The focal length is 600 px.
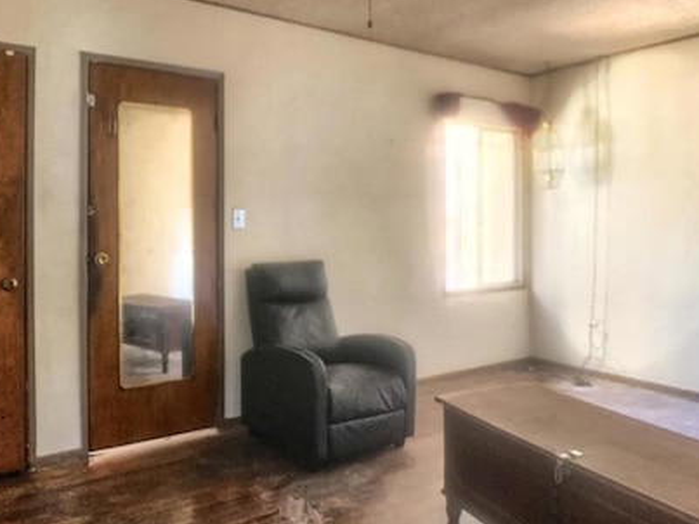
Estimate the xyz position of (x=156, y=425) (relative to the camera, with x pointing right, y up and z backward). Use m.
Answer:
(-1.09, -0.93, -3.39)

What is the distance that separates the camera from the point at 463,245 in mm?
5063

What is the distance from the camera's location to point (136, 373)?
10.9 ft

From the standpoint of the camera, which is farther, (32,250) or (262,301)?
(262,301)

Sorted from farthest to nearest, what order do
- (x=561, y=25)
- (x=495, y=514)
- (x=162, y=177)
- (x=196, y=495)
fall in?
1. (x=561, y=25)
2. (x=162, y=177)
3. (x=196, y=495)
4. (x=495, y=514)

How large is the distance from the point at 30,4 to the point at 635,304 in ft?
14.7

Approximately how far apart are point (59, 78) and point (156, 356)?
5.17 feet

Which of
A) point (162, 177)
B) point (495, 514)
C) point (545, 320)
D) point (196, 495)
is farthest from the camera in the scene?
point (545, 320)

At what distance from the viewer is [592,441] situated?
1.96m

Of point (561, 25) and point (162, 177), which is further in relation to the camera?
point (561, 25)

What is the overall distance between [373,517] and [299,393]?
2.43 ft

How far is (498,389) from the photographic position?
2.55 meters

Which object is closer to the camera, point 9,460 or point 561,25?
point 9,460

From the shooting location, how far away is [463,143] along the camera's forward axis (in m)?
5.01

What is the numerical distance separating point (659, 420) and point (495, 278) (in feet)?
5.93

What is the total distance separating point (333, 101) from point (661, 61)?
2467 millimetres

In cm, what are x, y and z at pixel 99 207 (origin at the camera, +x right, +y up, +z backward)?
(-133, 29, -314)

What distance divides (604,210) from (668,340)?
1.10 m

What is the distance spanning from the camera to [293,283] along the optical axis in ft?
12.0

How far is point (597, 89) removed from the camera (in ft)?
15.9

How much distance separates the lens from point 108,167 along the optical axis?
3166mm

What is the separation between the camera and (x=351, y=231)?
416cm

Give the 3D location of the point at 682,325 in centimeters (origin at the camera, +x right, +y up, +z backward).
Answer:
(242, -46, -442)
